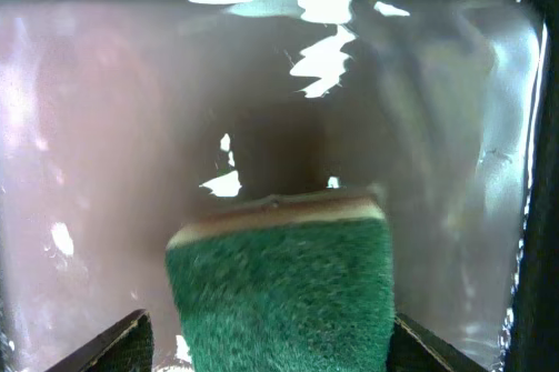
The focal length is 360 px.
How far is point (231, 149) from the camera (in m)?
0.111
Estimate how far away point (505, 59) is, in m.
0.102
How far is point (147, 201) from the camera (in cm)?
11.5
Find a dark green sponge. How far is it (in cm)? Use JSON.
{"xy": [283, 288], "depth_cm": 8.4}
